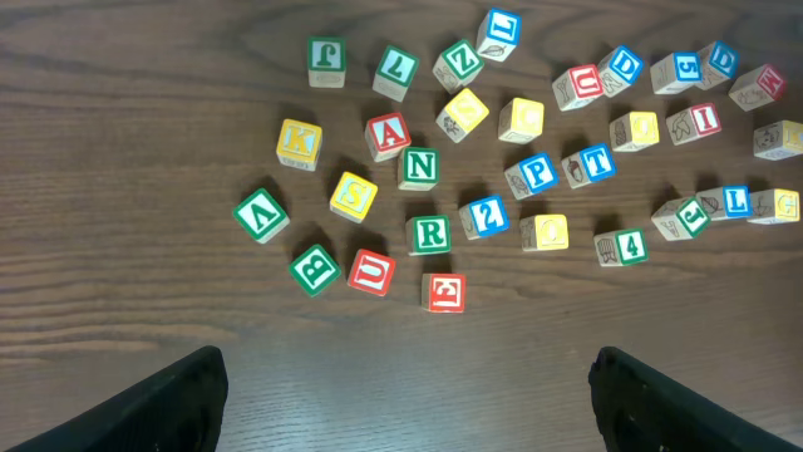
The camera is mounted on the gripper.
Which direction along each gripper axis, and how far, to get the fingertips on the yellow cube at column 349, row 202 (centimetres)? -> left: 4, down: 5 and forward: 23
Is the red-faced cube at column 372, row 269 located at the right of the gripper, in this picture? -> No
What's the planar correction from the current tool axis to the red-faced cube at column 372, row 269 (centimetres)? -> left: 3 and down: 10
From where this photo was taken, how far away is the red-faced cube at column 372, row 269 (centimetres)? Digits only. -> 32
